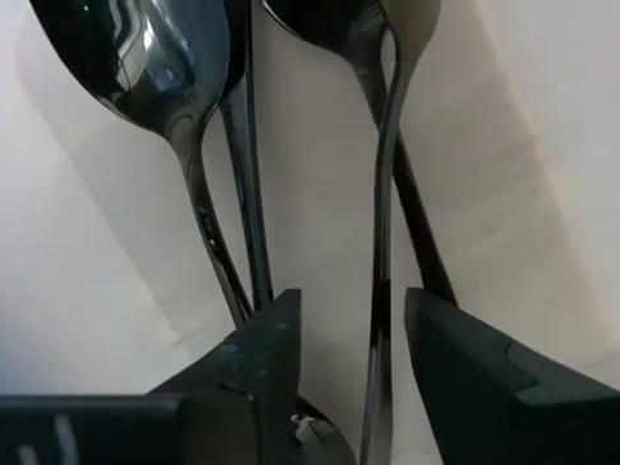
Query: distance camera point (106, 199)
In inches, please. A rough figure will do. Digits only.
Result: 4
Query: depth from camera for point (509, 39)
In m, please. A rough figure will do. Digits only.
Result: 0.09
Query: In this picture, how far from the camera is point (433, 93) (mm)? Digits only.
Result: 96
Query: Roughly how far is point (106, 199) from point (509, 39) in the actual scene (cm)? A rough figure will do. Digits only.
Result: 10
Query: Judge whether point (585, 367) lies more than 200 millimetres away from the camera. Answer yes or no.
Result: no
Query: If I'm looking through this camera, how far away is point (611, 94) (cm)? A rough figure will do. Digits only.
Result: 9
